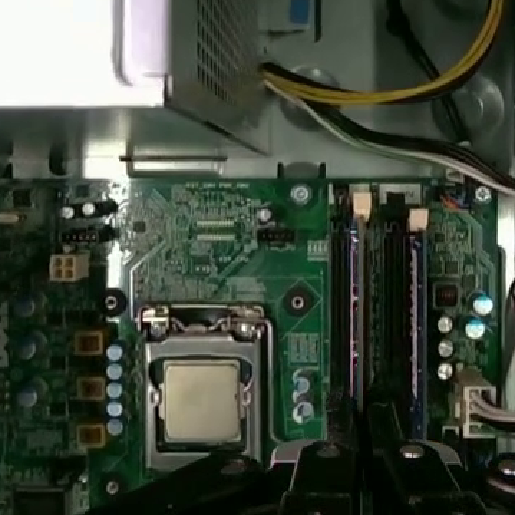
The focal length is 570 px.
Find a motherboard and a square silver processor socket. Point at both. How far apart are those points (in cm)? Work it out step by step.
Motherboard: pixel (98, 336), depth ≈ 22.0 cm
Square silver processor socket: pixel (200, 410), depth ≈ 22.2 cm
Offset across the image ≈ 4.9 cm
Depth offset = 22.2 - 22.0 = 0.2 cm
Straight-line distance = √(offset across the image² + depth offset²) = √(4.9² + 0.2²) = 4.9 cm
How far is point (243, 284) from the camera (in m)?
0.228
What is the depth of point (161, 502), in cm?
8.7
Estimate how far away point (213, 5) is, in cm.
12.1
